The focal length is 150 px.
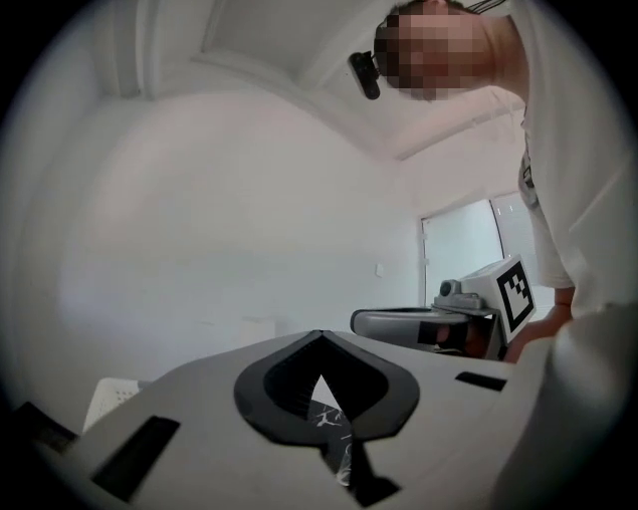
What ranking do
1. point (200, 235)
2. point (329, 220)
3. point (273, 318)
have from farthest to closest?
point (329, 220) > point (273, 318) > point (200, 235)

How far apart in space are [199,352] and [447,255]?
85.67 inches

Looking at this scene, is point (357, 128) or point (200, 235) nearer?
point (200, 235)

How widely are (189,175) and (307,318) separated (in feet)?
2.913

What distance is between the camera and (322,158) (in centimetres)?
97.5

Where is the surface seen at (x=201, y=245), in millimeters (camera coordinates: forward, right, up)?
(523, -473, 38)

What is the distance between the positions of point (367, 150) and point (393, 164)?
1.983 feet

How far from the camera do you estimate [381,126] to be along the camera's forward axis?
5.222ft

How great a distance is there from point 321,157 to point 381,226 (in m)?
0.750

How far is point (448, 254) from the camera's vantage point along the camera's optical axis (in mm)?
1397

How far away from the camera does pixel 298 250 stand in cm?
77.9

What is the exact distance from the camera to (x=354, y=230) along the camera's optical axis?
1044mm

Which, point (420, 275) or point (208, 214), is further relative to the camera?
point (420, 275)

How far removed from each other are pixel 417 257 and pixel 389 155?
141.2cm

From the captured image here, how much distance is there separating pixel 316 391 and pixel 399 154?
9.309ft

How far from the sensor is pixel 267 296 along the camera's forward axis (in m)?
0.655

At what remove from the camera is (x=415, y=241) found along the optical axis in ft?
5.386

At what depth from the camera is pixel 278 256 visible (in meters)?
0.714

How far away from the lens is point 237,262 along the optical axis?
1.977 feet

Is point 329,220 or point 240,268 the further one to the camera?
point 329,220

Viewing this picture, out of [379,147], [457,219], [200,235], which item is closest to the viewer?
[200,235]

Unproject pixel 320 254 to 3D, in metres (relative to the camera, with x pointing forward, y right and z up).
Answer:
(0.851, 0.006, 0.003)

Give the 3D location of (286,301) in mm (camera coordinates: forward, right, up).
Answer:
(703, -154, -225)
